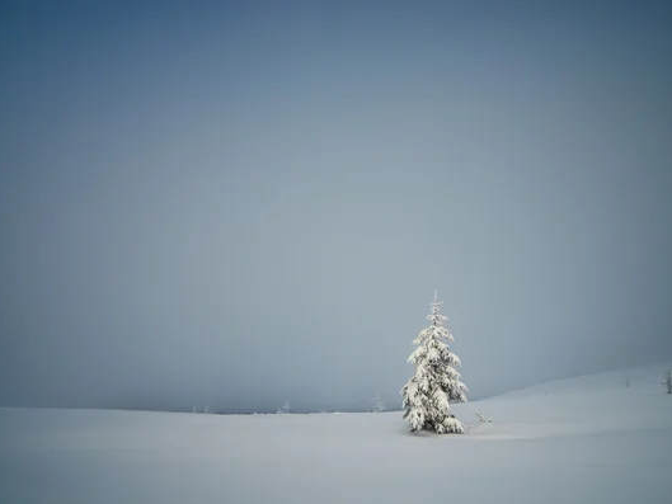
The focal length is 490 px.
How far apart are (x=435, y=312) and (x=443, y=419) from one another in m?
6.17

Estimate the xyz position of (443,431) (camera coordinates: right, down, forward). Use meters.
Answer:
(5.95, 9.85, 26.85)

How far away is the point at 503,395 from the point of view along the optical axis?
57224mm

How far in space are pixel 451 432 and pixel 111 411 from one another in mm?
26498

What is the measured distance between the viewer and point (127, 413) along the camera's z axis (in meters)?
37.7

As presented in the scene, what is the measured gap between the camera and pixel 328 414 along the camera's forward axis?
4302 centimetres

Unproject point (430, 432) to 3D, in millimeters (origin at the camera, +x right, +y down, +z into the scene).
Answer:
(5357, 10247, 27746)

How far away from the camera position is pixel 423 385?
27405mm

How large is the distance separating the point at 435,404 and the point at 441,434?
63.5 inches

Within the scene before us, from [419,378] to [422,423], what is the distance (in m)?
2.39

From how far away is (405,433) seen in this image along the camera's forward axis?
91.6 feet

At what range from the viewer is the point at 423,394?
27514mm

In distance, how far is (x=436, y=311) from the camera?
1169 inches

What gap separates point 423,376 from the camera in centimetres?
2787

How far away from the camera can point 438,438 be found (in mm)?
25106

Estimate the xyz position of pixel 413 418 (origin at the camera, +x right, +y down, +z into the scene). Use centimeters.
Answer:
(432, 924, 2712)
